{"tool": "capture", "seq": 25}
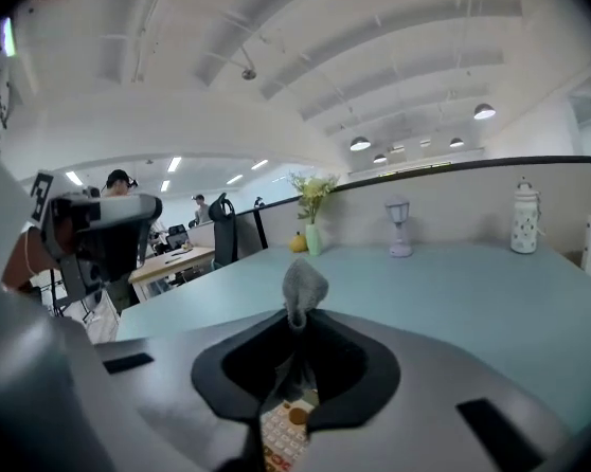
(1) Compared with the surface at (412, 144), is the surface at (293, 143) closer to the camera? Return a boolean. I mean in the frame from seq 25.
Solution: True
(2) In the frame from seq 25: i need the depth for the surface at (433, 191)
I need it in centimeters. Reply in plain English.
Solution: The surface at (433, 191) appears at a camera distance of 40.2 centimeters.
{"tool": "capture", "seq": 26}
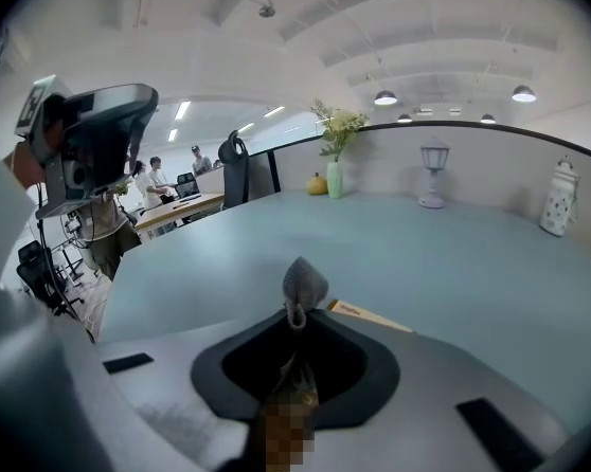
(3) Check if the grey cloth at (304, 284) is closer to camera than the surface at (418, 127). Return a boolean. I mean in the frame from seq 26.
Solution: True
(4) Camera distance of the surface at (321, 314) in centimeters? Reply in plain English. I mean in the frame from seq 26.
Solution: By my estimate, the surface at (321, 314) is 9.2 centimeters from the camera.
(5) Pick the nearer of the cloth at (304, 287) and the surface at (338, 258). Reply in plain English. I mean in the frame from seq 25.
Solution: When the cloth at (304, 287) and the surface at (338, 258) are compared by distance to the camera, the closer is the cloth at (304, 287).
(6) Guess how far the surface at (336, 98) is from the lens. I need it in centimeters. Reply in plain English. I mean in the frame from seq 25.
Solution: The surface at (336, 98) lies at roughly 308.1 centimeters from the camera.
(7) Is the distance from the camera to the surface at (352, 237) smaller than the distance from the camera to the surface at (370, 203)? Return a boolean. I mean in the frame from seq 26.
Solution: True
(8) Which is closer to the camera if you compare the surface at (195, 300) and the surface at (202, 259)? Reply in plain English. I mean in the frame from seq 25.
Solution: The surface at (195, 300) and the surface at (202, 259) differ in depth, and the closer of them is the surface at (195, 300).
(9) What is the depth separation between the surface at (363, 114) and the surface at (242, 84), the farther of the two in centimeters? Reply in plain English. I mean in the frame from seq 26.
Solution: The surface at (242, 84) sits deeper in the scene than the surface at (363, 114), by 151.5 centimeters.
